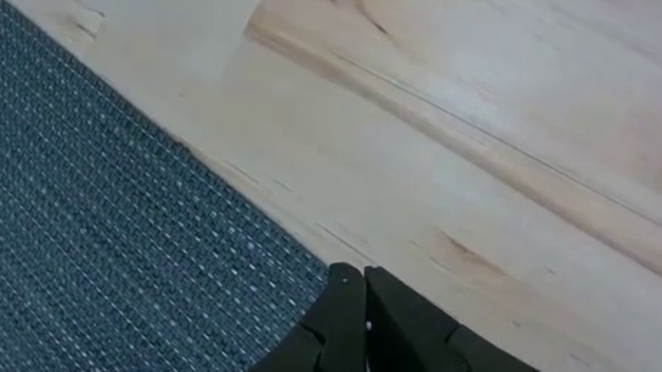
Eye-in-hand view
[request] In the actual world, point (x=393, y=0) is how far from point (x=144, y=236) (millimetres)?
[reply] Looks like 136 mm.
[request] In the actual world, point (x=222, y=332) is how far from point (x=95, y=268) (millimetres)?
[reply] Looks like 70 mm.
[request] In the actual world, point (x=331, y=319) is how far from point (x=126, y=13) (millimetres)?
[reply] Looks like 186 mm.
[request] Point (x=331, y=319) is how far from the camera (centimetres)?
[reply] About 7.6 cm from the camera.
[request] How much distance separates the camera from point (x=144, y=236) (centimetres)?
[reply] Maybe 19.4 cm.
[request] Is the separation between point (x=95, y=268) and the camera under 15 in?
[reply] Yes
